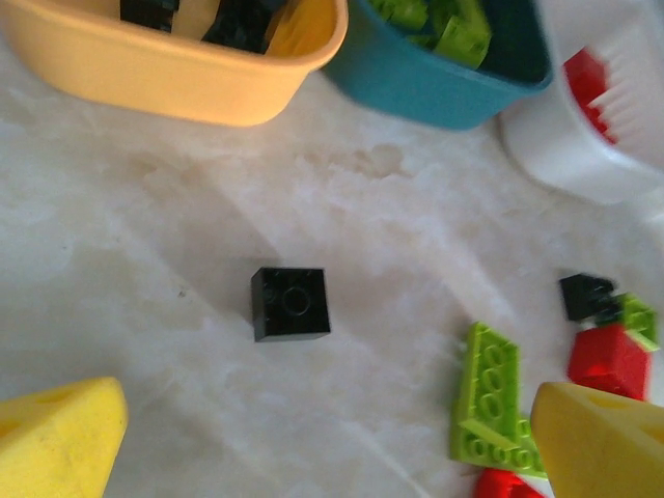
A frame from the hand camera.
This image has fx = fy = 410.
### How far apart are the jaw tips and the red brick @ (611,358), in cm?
It measures 24.6 centimeters.

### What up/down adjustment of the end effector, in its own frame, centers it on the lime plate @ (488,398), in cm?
The up/down offset of the lime plate @ (488,398) from the tool axis, in the end effector's frame, is 9.4 centimeters down.

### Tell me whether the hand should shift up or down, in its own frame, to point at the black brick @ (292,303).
For pointing at the black brick @ (292,303), the required vertical shift in the tool frame is down.

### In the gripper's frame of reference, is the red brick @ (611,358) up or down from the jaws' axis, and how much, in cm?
The up/down move of the end effector in its own frame that lines it up with the red brick @ (611,358) is 10.1 centimeters down.

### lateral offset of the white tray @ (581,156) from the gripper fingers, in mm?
Around 179 millimeters right.

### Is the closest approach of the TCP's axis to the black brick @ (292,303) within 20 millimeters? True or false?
False

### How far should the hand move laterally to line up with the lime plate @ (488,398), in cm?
I'd say 8.6 centimeters right.

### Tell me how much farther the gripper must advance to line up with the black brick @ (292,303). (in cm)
8.9 centimeters in the pointing direction.

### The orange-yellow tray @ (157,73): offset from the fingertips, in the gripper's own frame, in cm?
You'd move 7.4 centimeters left, 6.5 centimeters up and 12.0 centimeters forward.

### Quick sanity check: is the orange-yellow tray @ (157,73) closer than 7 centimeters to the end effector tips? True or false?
False

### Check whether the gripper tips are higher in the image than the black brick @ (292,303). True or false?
False.

